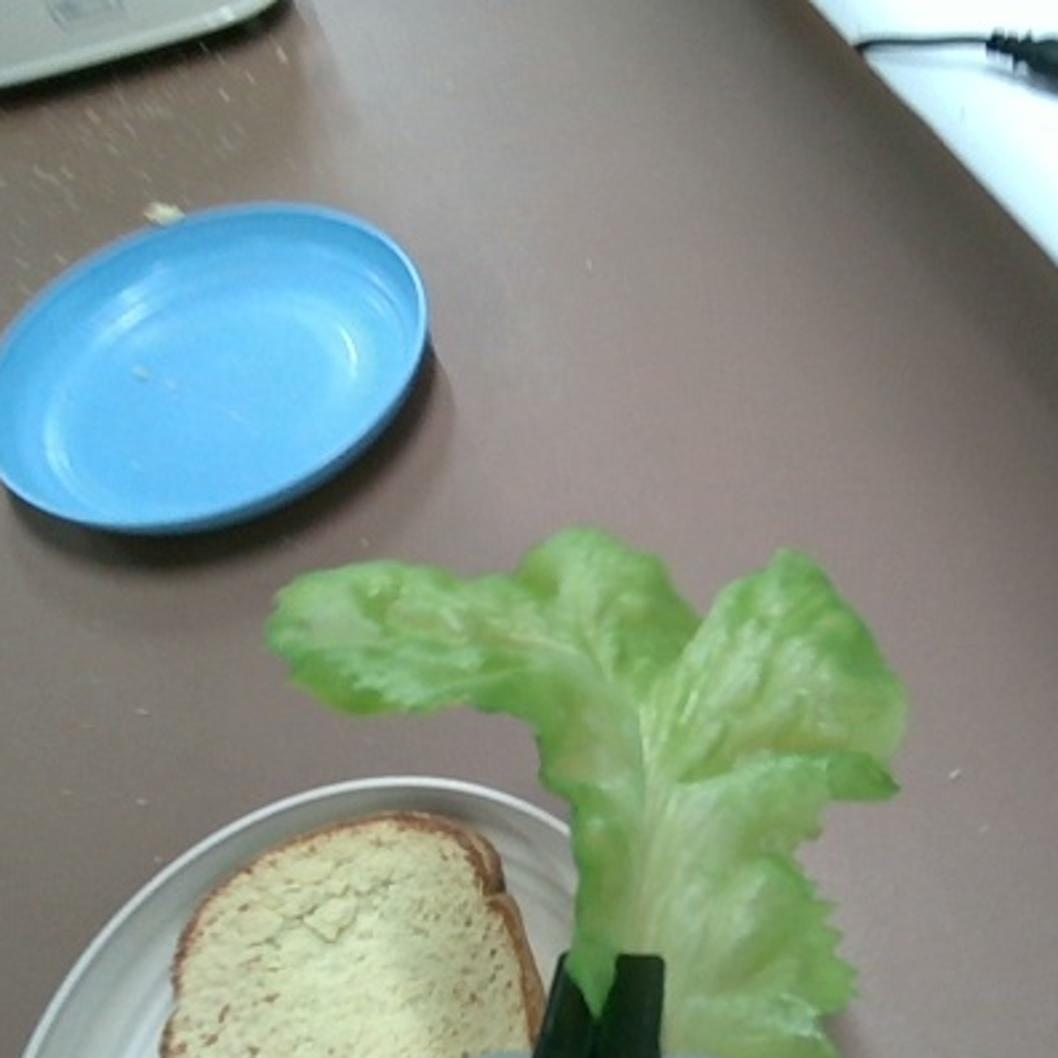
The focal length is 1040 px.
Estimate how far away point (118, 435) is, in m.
0.457
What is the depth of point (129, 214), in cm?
55.8
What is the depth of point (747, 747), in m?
0.183
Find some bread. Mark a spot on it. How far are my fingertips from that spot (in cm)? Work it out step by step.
Where the fingertips would meet: pixel (615, 1019), depth: about 16.4 cm
Bread: pixel (361, 960), depth: about 30.7 cm
Ahead = object depth - fingertip depth = 30.7 - 16.4 = 14.3 cm
Right of the fingertips: about -8.6 cm
Down from the fingertips: about 3.5 cm
Distance = sqrt(ahead^2 + right^2 + down^2) = sqrt(14.3^2 + (-8.6)^2 + 3.5^2) = 17.0 cm
